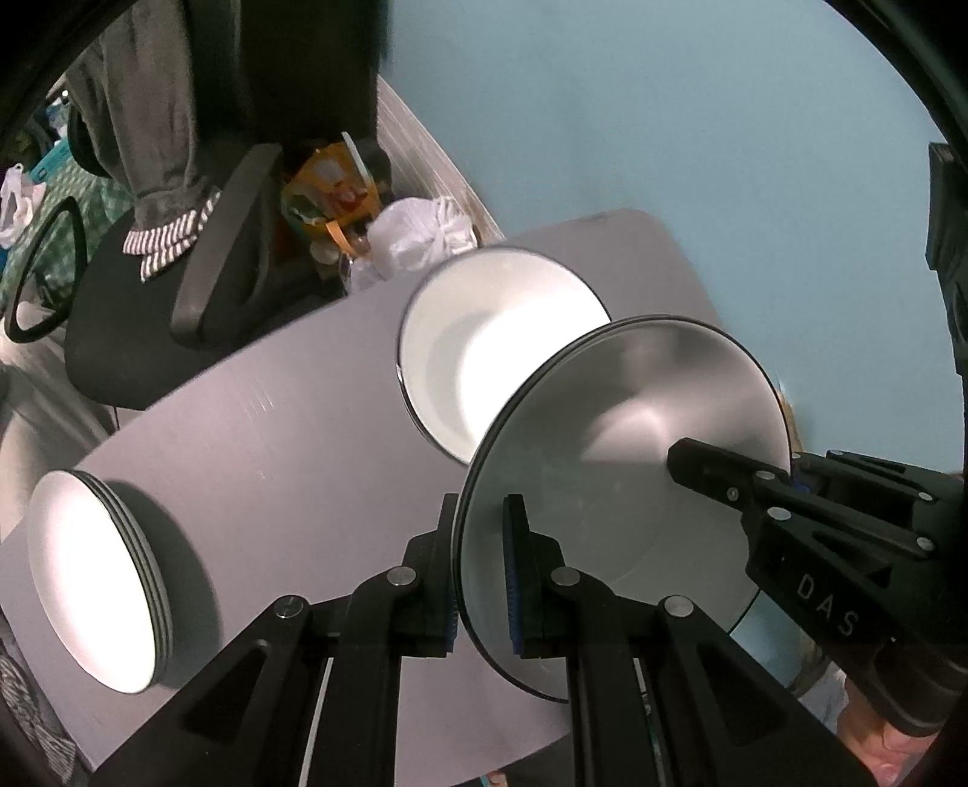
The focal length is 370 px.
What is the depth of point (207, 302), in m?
0.270
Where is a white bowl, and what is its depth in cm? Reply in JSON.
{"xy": [501, 339], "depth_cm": 22.5}
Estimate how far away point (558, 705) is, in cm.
21.3
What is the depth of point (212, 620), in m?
0.178
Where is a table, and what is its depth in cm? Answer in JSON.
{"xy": [291, 436], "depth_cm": 21.4}
